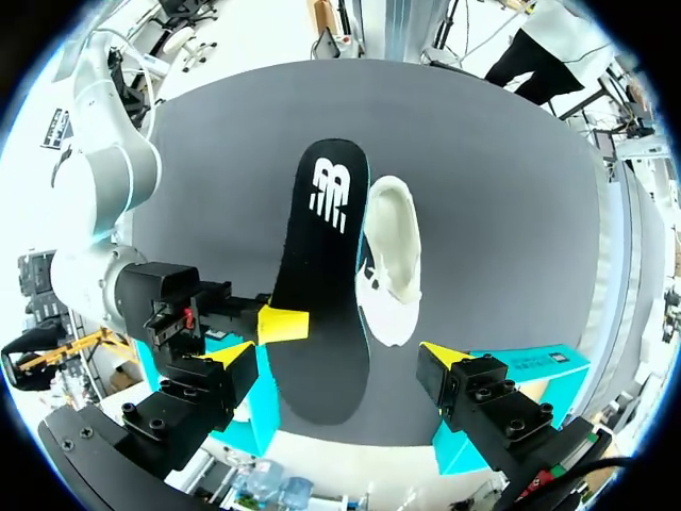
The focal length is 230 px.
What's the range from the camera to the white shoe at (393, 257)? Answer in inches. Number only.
12.5
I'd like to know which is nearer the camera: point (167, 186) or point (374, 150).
point (374, 150)
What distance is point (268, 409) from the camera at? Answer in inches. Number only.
16.4
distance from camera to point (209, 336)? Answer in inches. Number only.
14.9
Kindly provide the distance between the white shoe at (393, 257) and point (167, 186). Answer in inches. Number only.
23.9
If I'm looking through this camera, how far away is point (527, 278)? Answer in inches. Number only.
14.7
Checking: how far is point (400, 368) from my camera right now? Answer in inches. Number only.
16.9
